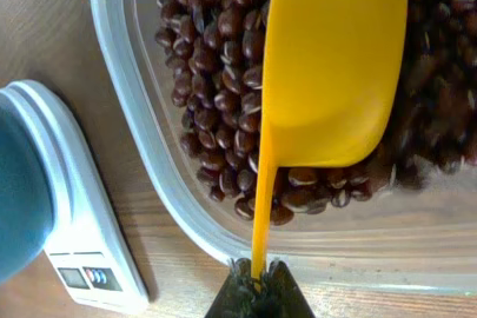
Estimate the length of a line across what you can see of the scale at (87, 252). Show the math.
Real span ≈ 21.5 cm
Opposite edges: (19, 82), (111, 309)
Apparent span = √((111 - 19)² + (309 - 82)²) = 245 px
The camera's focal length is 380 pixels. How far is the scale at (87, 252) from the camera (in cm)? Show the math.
Distance = focal length · real span / apparent span = 380 · 21.5 / 245 = 33.3 cm
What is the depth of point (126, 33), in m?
0.120
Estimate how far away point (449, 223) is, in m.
0.143
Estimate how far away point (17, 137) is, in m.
0.281
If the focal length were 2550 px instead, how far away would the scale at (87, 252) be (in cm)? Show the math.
Distance = focal length · real span / apparent span = 2550 · 21.5 / 245 = 223.8 cm
